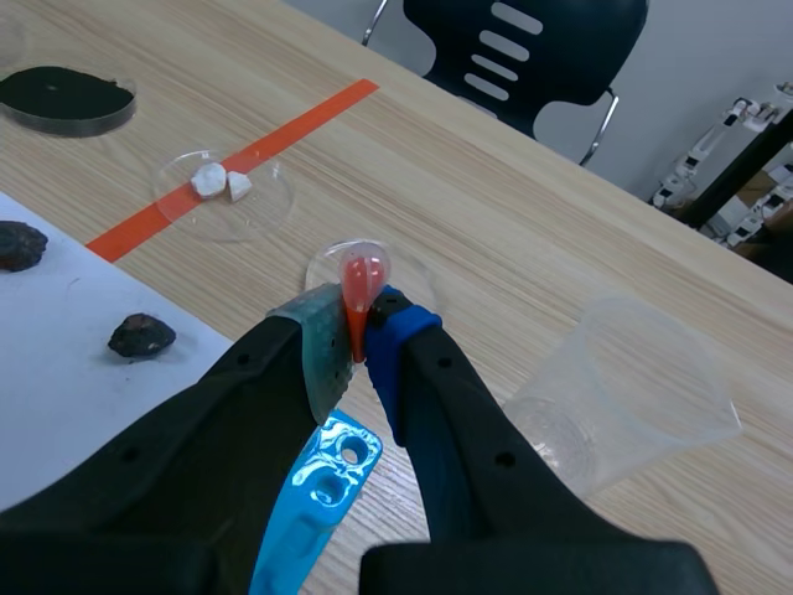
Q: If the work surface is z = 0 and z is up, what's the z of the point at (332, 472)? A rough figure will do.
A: ~7 cm
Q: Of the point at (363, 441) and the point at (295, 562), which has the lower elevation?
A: The point at (295, 562)
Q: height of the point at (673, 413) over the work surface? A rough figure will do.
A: ~8 cm
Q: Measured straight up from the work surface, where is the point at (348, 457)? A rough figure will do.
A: ~7 cm
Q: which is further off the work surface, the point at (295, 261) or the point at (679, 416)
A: The point at (679, 416)
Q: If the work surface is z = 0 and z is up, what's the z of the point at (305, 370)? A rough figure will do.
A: ~15 cm
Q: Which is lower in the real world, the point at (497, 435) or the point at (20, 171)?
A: The point at (20, 171)
